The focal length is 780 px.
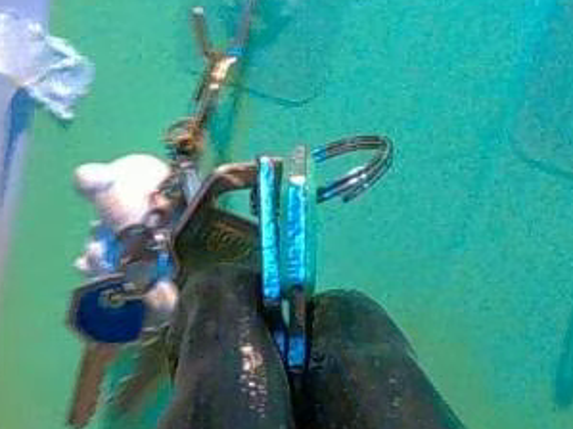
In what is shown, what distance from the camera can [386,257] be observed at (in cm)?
18.4

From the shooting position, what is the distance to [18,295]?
272 mm

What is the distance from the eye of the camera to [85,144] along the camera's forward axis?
0.250m

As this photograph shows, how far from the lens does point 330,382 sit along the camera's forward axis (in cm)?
7.6

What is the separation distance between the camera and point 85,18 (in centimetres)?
25.2

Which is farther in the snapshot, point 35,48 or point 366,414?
point 35,48

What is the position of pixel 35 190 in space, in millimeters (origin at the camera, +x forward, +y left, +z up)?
(268, 90, 8)

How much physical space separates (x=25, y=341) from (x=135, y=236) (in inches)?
3.94

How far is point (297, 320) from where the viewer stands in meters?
0.085

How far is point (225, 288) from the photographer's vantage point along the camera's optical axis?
88 mm

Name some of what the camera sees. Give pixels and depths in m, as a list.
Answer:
- keys (280, 225): 0.088 m

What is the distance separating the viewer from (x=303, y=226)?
89 mm

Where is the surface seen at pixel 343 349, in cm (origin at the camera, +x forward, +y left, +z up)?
(7.9, -0.6, -1.4)

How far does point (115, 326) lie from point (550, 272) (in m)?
0.106

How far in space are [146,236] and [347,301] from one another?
4.51 inches

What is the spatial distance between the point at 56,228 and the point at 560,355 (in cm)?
16.9

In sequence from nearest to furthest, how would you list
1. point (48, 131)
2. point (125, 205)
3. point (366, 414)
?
point (366, 414), point (125, 205), point (48, 131)

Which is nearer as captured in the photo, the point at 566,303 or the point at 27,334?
the point at 566,303
